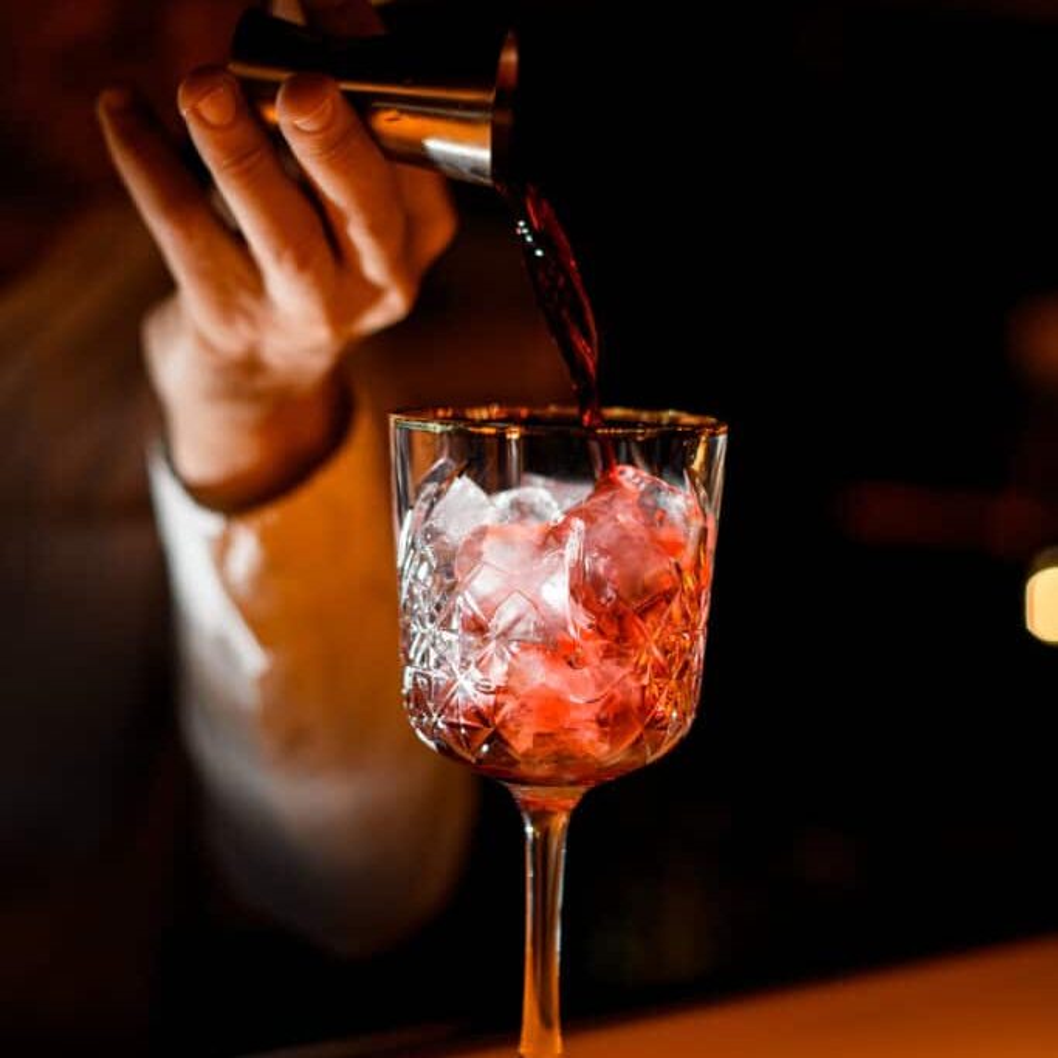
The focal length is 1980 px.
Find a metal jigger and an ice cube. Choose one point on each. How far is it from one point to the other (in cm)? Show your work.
Metal jigger: pixel (398, 87), depth ≈ 53.2 cm
Ice cube: pixel (635, 542), depth ≈ 50.8 cm
Offset across the image ≈ 13.7 cm
Depth offset = 53.2 − 50.8 = 2.4 cm
Straight-line distance = √(offset across the image² + depth offset²) = √(13.7² + 2.4²) = 13.9 cm
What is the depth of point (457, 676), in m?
0.513
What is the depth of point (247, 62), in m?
0.560
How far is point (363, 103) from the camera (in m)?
0.544
